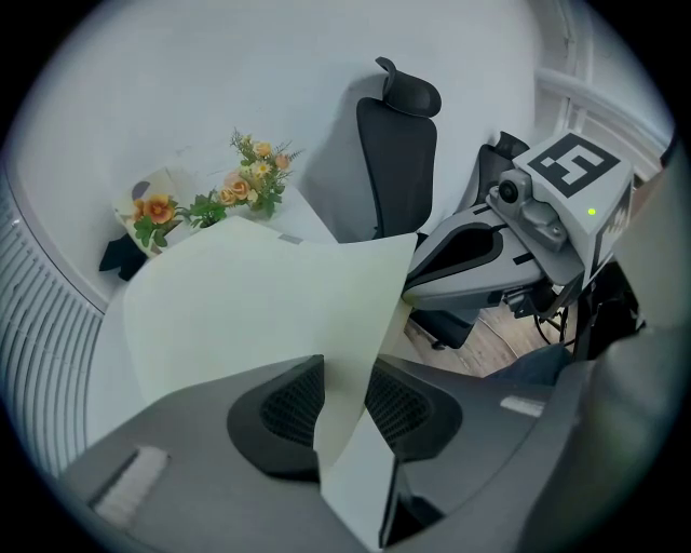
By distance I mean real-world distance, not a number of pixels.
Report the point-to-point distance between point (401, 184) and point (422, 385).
roughly 60.0 centimeters
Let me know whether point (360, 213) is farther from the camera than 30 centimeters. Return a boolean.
true
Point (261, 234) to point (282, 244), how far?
roughly 4.6 centimeters
